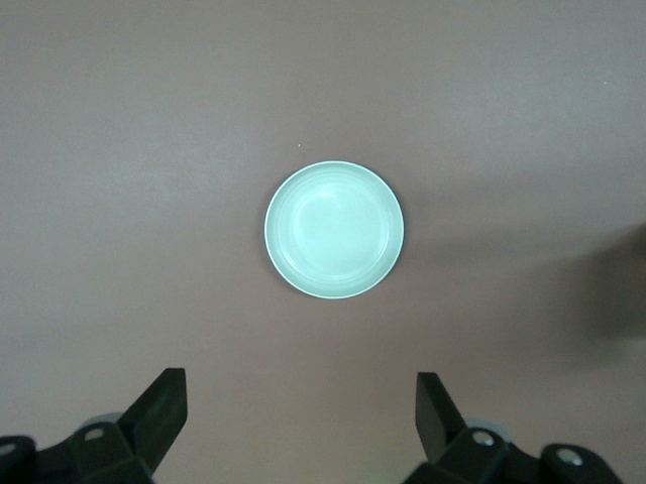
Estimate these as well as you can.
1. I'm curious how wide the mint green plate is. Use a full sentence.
The mint green plate measures 186 millimeters across.
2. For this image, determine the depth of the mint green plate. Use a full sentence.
The mint green plate lies at roughly 541 millimeters from the camera.
